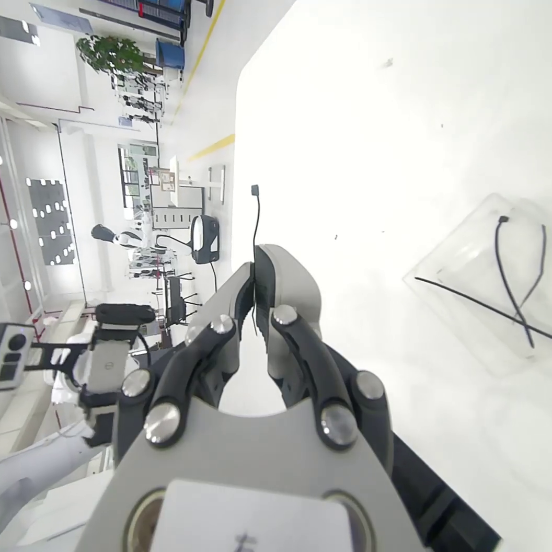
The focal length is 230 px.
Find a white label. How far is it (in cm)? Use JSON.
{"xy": [200, 516], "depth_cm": 4.3}
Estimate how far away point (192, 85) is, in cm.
390.3
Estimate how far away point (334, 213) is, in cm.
34.7
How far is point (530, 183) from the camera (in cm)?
16.6
